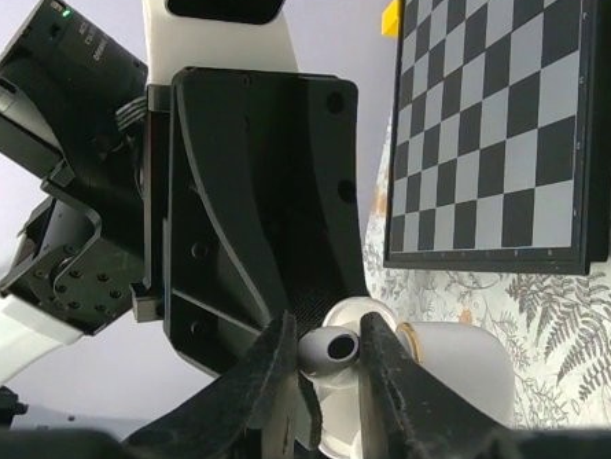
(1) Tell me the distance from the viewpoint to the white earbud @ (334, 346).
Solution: About 149 mm.
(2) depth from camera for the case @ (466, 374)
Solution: About 141 mm.
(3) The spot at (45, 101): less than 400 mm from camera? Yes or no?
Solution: Yes.
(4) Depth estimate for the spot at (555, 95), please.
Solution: About 334 mm.
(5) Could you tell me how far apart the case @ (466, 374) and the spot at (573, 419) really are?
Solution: About 225 mm.
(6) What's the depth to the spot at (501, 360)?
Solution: About 146 mm.
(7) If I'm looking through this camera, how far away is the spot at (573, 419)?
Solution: About 322 mm.
